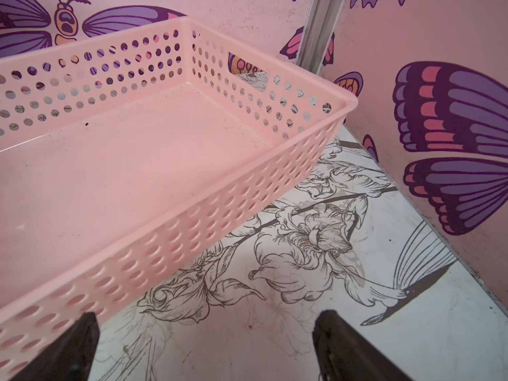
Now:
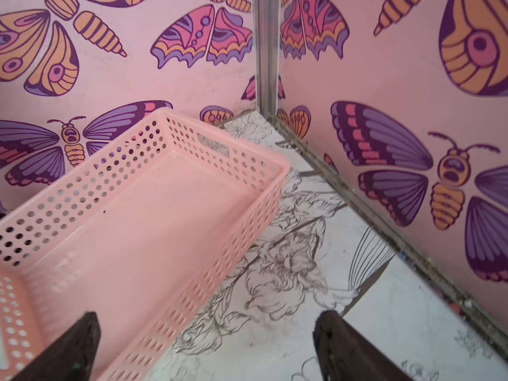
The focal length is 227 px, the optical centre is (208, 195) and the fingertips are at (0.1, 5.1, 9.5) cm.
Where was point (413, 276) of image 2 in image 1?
[482, 291]
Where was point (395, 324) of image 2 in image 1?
[456, 348]
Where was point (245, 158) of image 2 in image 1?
[287, 91]
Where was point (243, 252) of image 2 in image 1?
[256, 209]
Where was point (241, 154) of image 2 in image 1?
[284, 84]
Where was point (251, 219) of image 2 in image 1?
[275, 166]
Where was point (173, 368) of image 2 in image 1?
[132, 332]
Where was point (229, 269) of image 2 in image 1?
[234, 224]
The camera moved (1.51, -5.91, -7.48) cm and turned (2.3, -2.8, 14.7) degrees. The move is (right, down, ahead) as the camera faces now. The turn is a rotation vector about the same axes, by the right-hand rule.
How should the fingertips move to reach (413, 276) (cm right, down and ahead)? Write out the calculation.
Same point in image 1: (482, 291)
Lens distortion: small
With the camera's turn undone = (482, 291) rotated by (-2.3, 2.8, -14.7) degrees = (533, 228)
Parallax in x = 533 − 413 = 120 px
Pixels from centre = 533 − 208 = 325 px
Depth = (focal length × move right − pixels from centre × move ahead) ÷ parallax = (227 × 1.51 − 325 × (-7.48)) ÷ 120 = (342.77 − (-2431)) ÷ 120 = 2773.77 ÷ 120 = 23.1 cm
Right of the camera ≈ 21.0 cm
Down from the camera ≈ 7.7 cm
Offset = (right, down, depth) − fingertips = (21.0, 7.7, 23.1) − (0.1, 5.1, 9.5) = (20.9, 2.6, 13.6) cm
Between the fingers? no
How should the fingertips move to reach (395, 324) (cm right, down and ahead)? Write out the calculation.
Same point in image 1: (456, 348)
Lens distortion: small
With the camera's turn undone = (456, 348) rotated by (-2.3, 2.8, -14.7) degrees = (524, 295)
Parallax in x = 524 − 395 = 129 px
Pixels from centre = 524 − 208 = 316 px
Depth = (focal length × move right − pixels from centre × move ahead) ÷ parallax = (227 × 1.51 − 316 × (-7.48)) ÷ 129 = (342.77 − (-2363.68)) ÷ 129 = 2706.45 ÷ 129 = 21.0 cm
Right of the camera ≈ 17.3 cm
Down from the camera ≈ 11.2 cm
Offset = (right, down, depth) − fingertips = (17.3, 11.2, 21.0) − (0.1, 5.1, 9.5) = (17.2, 6.1, 11.5) cm
Between the fingers? no
